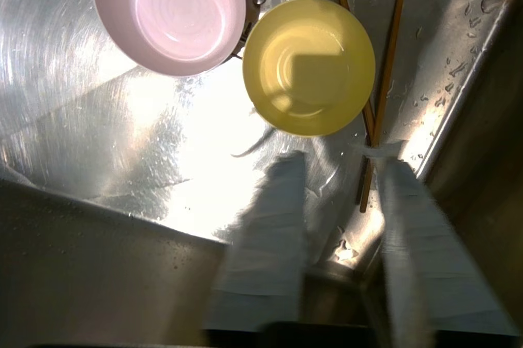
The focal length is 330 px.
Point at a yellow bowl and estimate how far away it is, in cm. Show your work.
Position in the image: (308, 53)
Edges: (243, 67), (374, 67)
Size in pixels = 374 - 243 = 131 px
True size ≈ 12.2 cm
Depth = focal length · true size / size in pixels = 330 · 12.2 / 131 = 30.7 cm
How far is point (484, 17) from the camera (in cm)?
33.4
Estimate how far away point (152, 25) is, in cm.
30.3
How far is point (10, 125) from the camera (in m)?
0.330
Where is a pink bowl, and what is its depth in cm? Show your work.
Position in the image: (177, 33)
Edges: (111, 37), (239, 37)
Size in pixels = 239 - 111 = 128 px
True size ≈ 10.9 cm
Depth = focal length · true size / size in pixels = 330 · 10.9 / 128 = 28.1 cm
